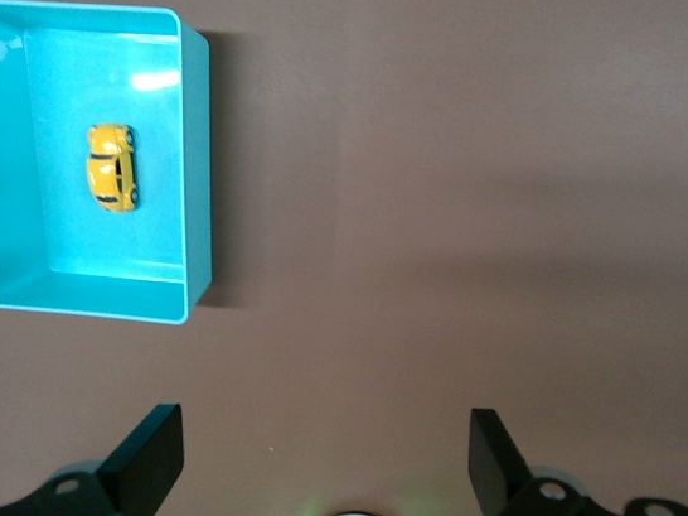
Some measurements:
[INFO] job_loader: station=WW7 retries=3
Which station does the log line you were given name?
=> Station WW7.
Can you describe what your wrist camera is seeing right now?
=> I'm looking down at a plain, brownish surface with a bin at the upper left and a small toy car inside it. My two dark gripper fingers show at the bottom of the view, and the rest of the surface is mostly empty.
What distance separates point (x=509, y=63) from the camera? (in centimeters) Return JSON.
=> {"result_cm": 53.1}
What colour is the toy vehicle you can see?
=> The toy vehicle is yellow.
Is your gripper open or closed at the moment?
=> It's open.
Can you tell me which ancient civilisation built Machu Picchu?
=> Machu Picchu was built by the Inca in the 15th century.
